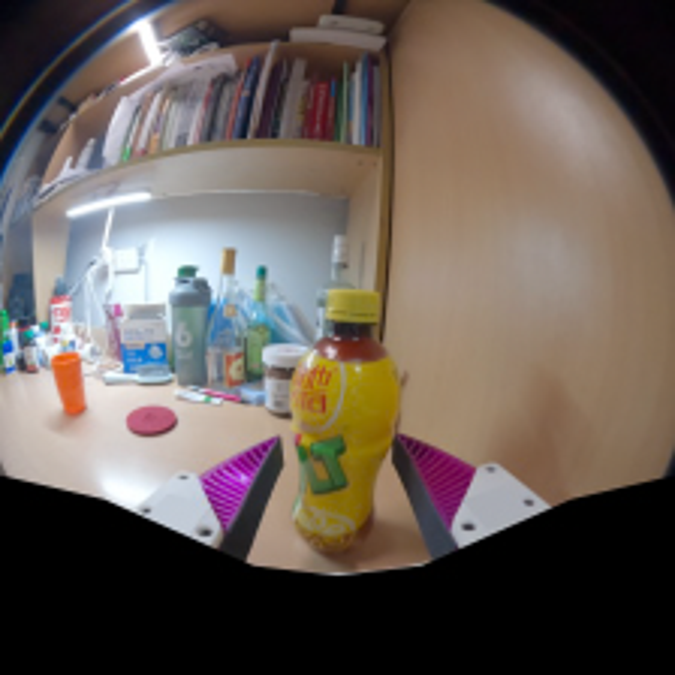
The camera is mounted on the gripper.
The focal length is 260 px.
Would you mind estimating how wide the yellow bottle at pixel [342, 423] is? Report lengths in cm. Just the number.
5.6
